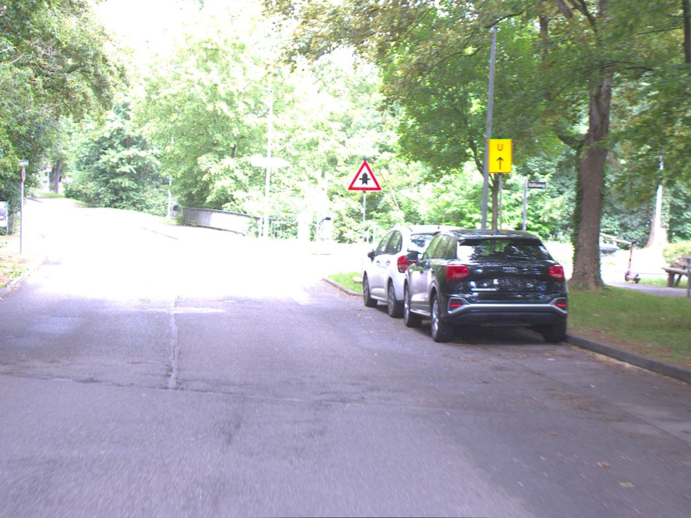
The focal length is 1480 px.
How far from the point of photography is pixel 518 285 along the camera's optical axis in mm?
19282

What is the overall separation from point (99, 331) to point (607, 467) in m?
12.6

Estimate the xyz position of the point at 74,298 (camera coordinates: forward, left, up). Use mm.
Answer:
(28308, 5182, -754)

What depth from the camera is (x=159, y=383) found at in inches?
584

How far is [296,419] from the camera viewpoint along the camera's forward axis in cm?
1218

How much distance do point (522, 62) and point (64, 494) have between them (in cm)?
3250

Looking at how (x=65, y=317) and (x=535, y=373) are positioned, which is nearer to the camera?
(x=535, y=373)

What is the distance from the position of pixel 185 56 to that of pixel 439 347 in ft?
189

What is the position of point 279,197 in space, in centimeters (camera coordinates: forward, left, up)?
(7589, 339, 315)

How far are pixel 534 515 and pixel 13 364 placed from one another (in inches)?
382

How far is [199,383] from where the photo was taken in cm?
1479

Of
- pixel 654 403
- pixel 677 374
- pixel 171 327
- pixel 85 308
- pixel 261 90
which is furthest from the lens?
pixel 261 90

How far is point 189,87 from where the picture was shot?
74.8 meters

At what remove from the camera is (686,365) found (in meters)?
16.0

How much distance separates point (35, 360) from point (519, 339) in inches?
283

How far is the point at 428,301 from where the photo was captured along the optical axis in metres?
21.6

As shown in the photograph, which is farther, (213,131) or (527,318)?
(213,131)

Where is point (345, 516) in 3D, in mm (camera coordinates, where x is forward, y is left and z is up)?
(7912, -1, -1369)

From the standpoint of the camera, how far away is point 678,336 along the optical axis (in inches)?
797

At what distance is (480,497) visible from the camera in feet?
28.0

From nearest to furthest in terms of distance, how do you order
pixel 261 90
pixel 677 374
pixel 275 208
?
pixel 677 374 < pixel 275 208 < pixel 261 90

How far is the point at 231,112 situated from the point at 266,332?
51536mm

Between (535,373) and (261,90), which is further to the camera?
(261,90)
